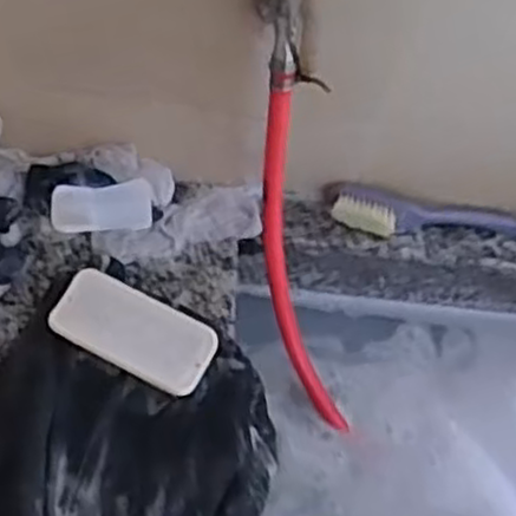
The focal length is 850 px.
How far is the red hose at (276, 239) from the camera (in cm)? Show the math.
Edge pixels: (274, 89), (332, 429)
Real span: about 33.1 cm
Apparent span = sqrt((332 - 274)^2 + (429 - 89)^2) = 345 px
Distance = focal length * real span / apparent span = 850 * 33.1 / 345 = 81.6 cm
